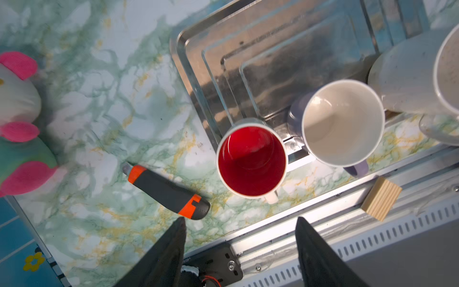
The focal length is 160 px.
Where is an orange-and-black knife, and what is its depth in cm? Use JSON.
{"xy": [169, 192], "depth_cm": 26.8}
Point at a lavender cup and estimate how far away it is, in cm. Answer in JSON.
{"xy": [342, 123], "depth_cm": 22.8}
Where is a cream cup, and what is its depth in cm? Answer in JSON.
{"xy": [407, 81], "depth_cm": 18.0}
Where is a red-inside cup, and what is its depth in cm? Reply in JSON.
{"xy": [252, 161], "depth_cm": 26.8}
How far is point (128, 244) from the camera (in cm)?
30.3
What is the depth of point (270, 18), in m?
0.24
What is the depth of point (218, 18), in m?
0.24
